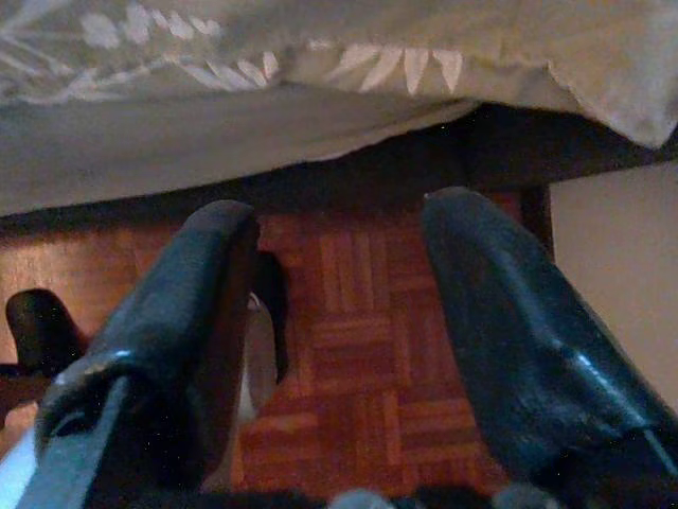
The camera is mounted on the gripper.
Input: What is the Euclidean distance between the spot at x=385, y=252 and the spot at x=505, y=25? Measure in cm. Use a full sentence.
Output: The distance separating the spot at x=385, y=252 and the spot at x=505, y=25 is roughly 48.6 centimetres.
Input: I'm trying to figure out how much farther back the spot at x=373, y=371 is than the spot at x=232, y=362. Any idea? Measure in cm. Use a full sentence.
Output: Along the depth axis, the spot at x=373, y=371 lies beyond the spot at x=232, y=362 by 64.0 centimetres.
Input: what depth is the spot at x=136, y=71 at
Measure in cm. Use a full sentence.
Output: From the viewpoint of this photo, the spot at x=136, y=71 is 23.4 centimetres away.
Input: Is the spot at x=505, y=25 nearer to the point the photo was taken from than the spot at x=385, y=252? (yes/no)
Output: yes
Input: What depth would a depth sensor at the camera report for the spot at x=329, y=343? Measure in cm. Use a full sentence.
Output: Relative to the camera, the spot at x=329, y=343 sits at a depth of 71.0 centimetres.
